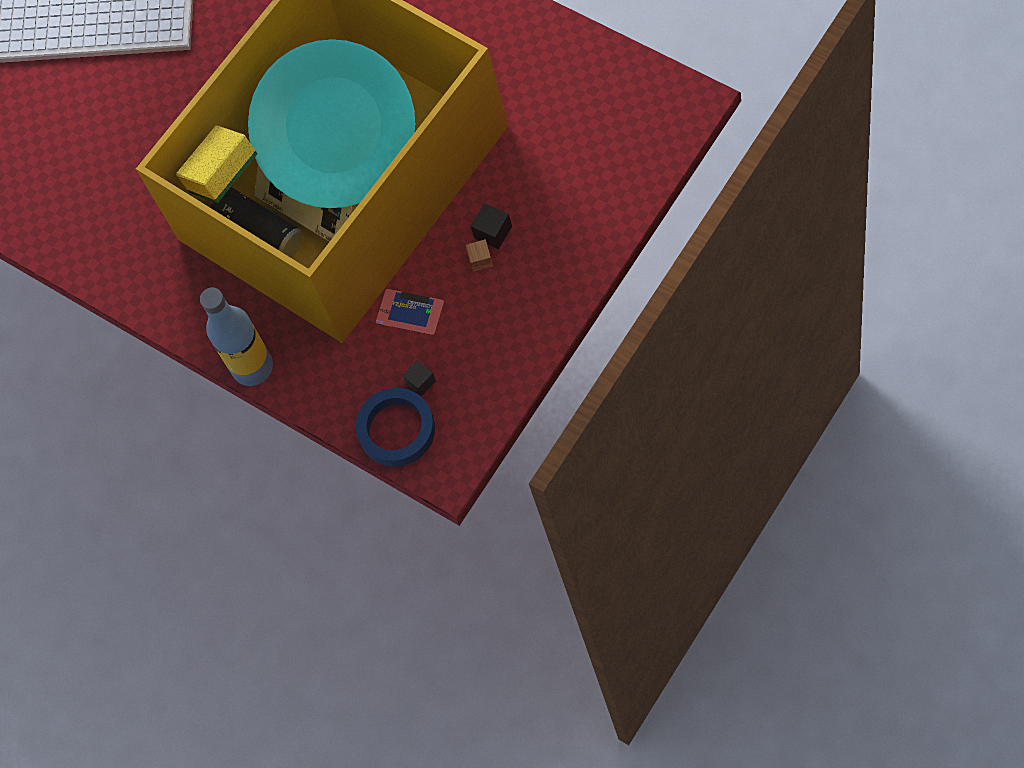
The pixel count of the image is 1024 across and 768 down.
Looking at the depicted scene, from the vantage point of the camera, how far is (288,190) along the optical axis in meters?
3.113

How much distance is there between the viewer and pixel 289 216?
320.1 centimetres

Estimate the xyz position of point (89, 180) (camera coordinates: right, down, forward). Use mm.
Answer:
(-615, -296, 3312)

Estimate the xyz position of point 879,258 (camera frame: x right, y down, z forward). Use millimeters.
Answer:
(650, -222, 4019)

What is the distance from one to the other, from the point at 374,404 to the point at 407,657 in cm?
87.3

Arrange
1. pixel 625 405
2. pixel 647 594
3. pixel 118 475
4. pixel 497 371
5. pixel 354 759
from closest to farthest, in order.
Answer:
pixel 625 405 → pixel 497 371 → pixel 647 594 → pixel 354 759 → pixel 118 475

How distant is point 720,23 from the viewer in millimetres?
4238

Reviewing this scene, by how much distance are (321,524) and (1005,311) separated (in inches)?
49.07

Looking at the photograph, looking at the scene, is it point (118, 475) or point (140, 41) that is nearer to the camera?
point (140, 41)

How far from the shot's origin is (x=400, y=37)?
126.02 inches

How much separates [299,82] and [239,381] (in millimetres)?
421

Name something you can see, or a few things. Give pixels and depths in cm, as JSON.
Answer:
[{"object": "bottle", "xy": [236, 339], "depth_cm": 302.2}, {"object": "plate", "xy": [329, 122], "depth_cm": 312.6}]

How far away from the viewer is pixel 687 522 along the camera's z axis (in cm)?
332.1

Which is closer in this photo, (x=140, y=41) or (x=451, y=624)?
(x=140, y=41)

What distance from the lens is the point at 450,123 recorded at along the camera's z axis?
308.2 cm

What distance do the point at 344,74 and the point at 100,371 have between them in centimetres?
119.9

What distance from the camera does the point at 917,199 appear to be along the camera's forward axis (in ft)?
13.297

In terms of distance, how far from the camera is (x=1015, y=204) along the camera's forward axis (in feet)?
13.207
